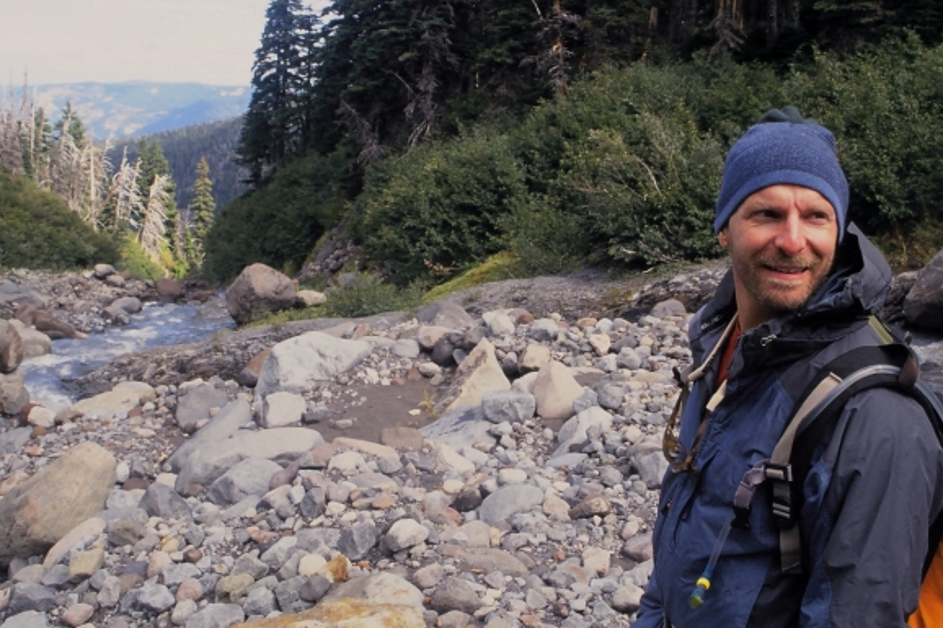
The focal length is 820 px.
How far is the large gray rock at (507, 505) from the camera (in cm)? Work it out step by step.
Opposite edges: (479, 519), (538, 487)
True size ≈ 40.8 cm
Size in the image = √((538 − 479)² + (519 − 487)²) = 67 px
Depth = focal length × true size ÷ size in the image = 820 × 40.8 ÷ 67 = 499.3 cm
